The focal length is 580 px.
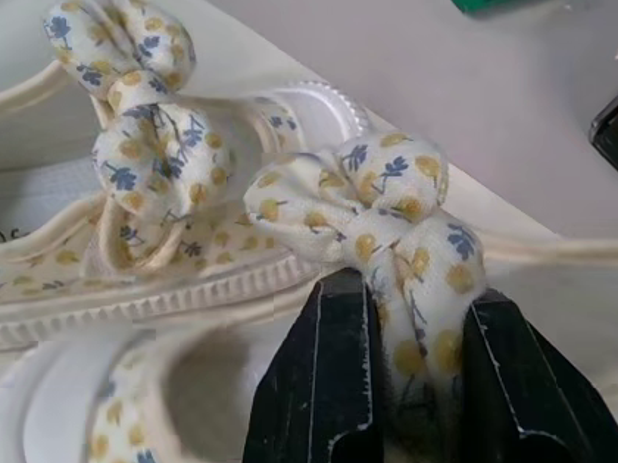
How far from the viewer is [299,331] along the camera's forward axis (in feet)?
0.249

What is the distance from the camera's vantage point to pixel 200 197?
6.36 inches

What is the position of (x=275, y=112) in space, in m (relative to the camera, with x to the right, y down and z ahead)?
(-0.011, -0.040, 0.200)

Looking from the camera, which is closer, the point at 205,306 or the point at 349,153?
the point at 349,153

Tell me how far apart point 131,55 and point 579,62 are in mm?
241

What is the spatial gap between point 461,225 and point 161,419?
76 millimetres

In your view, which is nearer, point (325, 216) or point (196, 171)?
point (325, 216)

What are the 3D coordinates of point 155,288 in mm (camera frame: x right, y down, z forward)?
(-51, 19, 197)

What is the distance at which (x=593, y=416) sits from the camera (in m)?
0.063

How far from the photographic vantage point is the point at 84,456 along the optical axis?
12.7cm

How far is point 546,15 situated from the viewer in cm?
31.9

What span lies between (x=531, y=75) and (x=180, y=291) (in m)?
0.211

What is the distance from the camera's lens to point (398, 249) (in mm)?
86

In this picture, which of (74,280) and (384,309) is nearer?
(384,309)

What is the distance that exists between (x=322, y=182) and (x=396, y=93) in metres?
0.183

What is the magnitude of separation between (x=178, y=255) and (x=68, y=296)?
3.7cm

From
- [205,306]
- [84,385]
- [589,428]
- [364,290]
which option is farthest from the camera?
[205,306]

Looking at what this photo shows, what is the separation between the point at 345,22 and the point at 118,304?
0.177m

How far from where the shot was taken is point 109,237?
0.569ft

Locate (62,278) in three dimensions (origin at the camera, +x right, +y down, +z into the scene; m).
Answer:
(-0.076, 0.015, 0.185)

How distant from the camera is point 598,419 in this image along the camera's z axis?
0.062m

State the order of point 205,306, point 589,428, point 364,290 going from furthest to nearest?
point 205,306 → point 364,290 → point 589,428

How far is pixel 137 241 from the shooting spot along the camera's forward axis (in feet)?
0.594
